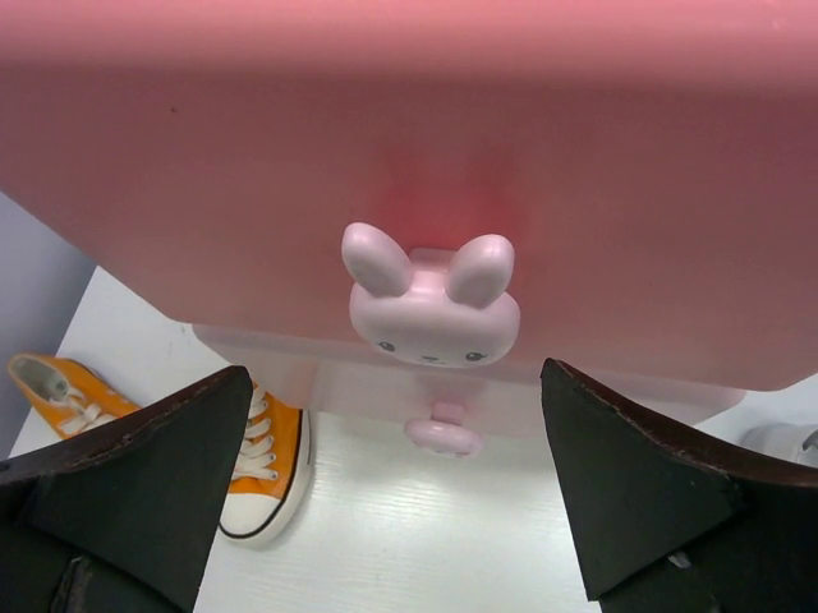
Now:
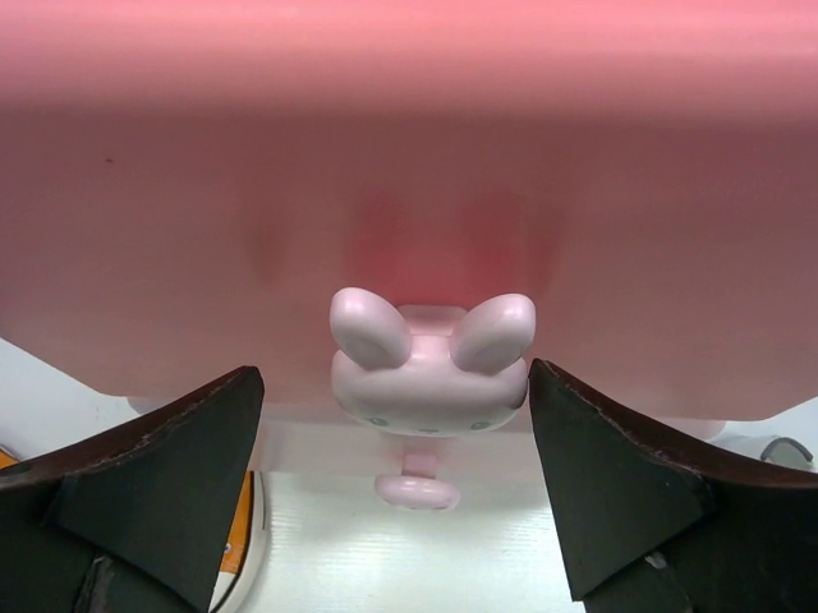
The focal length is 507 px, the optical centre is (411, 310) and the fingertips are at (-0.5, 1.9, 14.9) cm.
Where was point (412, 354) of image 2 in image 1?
[413, 286]
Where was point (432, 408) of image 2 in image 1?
[430, 335]
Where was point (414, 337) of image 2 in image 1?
[416, 272]
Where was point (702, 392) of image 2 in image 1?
[712, 361]
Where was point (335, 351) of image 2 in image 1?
[353, 283]
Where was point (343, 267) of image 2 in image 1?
[365, 212]
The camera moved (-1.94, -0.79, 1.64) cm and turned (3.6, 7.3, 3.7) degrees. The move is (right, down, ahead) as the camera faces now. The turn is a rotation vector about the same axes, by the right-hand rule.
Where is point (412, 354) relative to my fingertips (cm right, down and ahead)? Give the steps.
In image 1: (413, 286)
Lens distortion: small
Corrected for the turn = (413, 286) rotated by (-3.6, -7.3, -3.7) degrees = (348, 320)
Shift in x = 348 - 412 = -64 px
Pixels from centre = 348 - 411 = -63 px
Depth = (focal length · move right - pixels from centre · move ahead) / shift = (507 · (-1.94) - (-63) · 1.64) / (-64) = (-983.58 - (-103.32)) / (-64) = -880.26 / (-64) = 13.8 cm
Right of the camera = (x - centre x) · depth / focal length = (412 - 411) · 13.8 / 507 = 0.0 cm
Down from the camera = (y - centre y) · depth / focal length = (354 - 310) · 13.8 / 507 = 1.2 cm
Offset = (right, down, depth) - fingertips = (0.0, 1.2, 13.8) - (-0.5, 1.9, 14.9) = (0.5, -0.7, -1.1) cm
If I closed now, would that point be between the fingertips? maybe
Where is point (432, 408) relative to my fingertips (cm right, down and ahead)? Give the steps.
In image 1: (430, 335)
Lens distortion: small
Corrected for the turn = (430, 335) rotated by (-3.6, -7.3, -3.7) degrees = (368, 368)
Shift in x = 368 - 432 = -64 px
Pixels from centre = 368 - 411 = -43 px
Depth = (focal length · move right - pixels from centre · move ahead) / shift = (507 · (-1.94) - (-43) · 1.64) / (-64) = (-983.58 - (-70.52)) / (-64) = -913.06 / (-64) = 14.3 cm
Right of the camera = (x - centre x) · depth / focal length = (432 - 411) · 14.3 / 507 = 0.6 cm
Down from the camera = (y - centre y) · depth / focal length = (408 - 310) · 14.3 / 507 = 2.8 cm
Offset = (right, down, depth) - fingertips = (0.6, 2.8, 14.3) - (-0.5, 1.9, 14.9) = (1.1, 0.9, -0.6) cm
If I closed now, would that point be between the fingertips? yes
